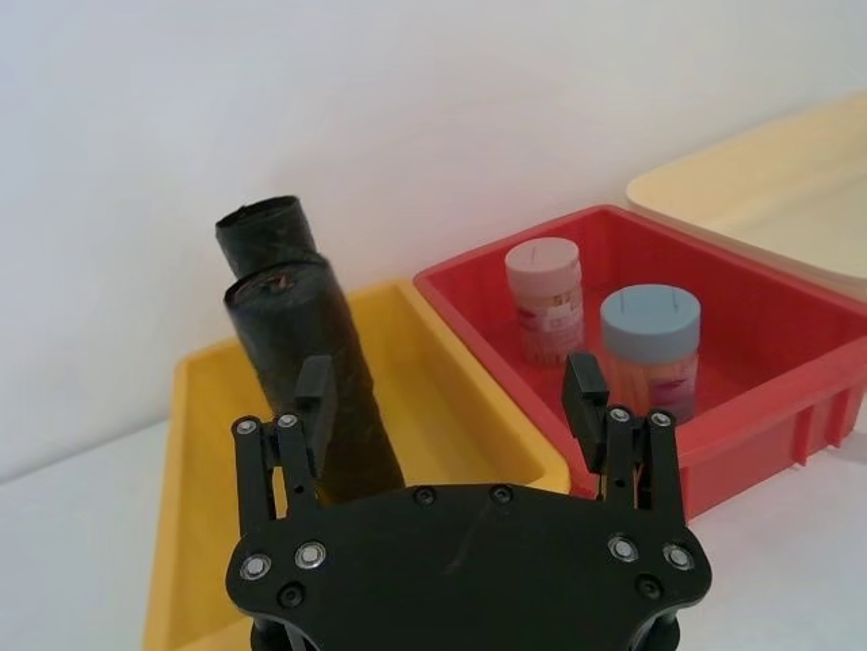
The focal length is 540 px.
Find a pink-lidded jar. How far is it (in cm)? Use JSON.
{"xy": [543, 267], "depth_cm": 37.2}
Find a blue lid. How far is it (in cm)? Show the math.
Pixel: (652, 322)
Opposite edges: (602, 324), (699, 324)
Size in pixels = 699 − 602 = 97 px
Physical size ≈ 5.0 cm
Depth = focal length × physical size / size in pixels = 540 × 5.0 / 97 = 27.8 cm
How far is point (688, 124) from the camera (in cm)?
53.1
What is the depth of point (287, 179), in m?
0.39
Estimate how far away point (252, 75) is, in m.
0.36
